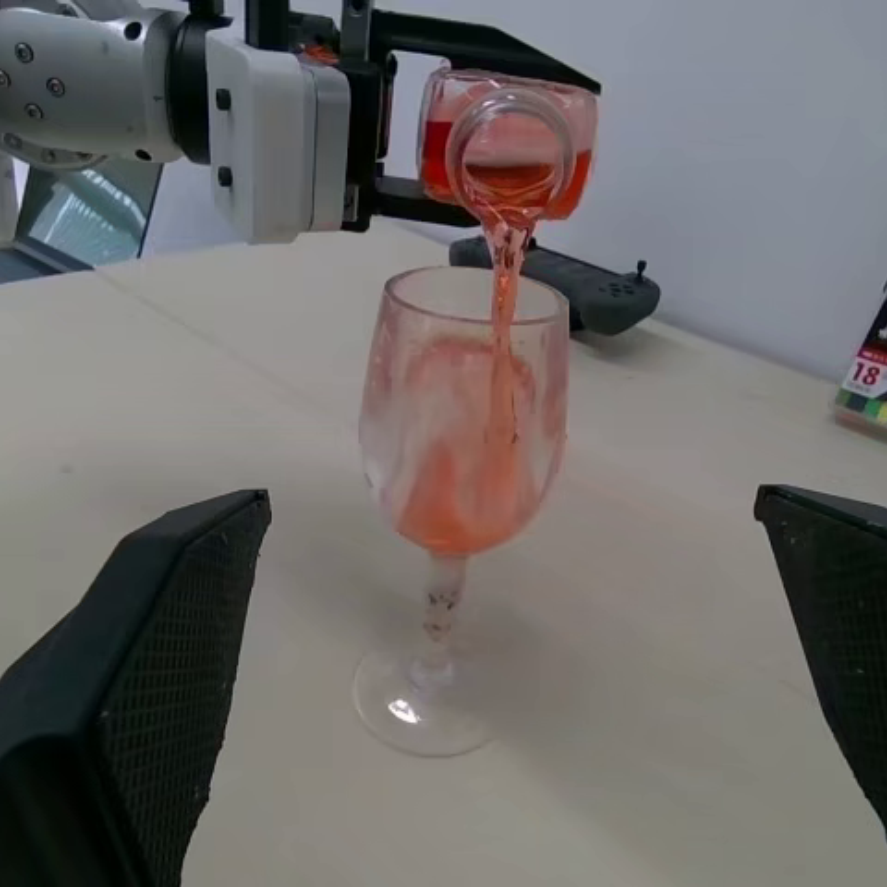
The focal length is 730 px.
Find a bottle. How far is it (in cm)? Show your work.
Pixel: (507, 143)
Edges: (420, 133), (591, 161)
Apparent size = √((591 − 420)² + (161 − 133)²) = 173 px
Physical size ≈ 5.4 cm
Distance from the camera = focal length × physical size / apparent size = 730 × 5.4 / 173 = 22.8 cm
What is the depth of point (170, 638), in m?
0.069
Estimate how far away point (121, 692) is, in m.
0.061
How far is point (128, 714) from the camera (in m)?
0.062
